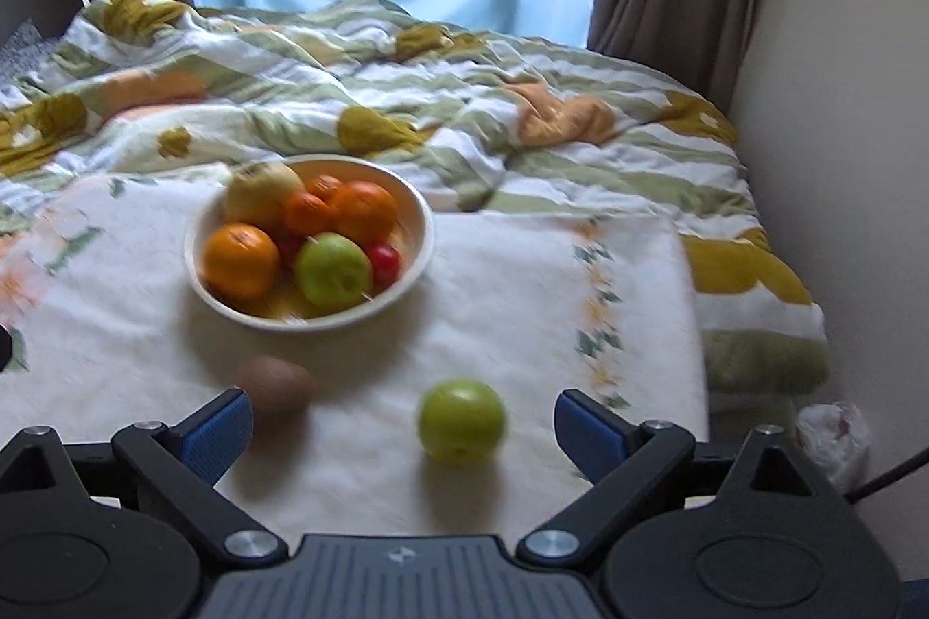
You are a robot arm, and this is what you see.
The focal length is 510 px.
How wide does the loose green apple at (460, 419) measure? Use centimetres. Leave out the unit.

5.1

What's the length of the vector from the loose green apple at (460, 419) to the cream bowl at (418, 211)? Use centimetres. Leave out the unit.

18.8

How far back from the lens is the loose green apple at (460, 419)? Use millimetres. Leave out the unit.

272

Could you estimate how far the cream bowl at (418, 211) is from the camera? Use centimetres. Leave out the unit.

40.6

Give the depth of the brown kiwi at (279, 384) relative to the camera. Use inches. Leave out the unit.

11.4

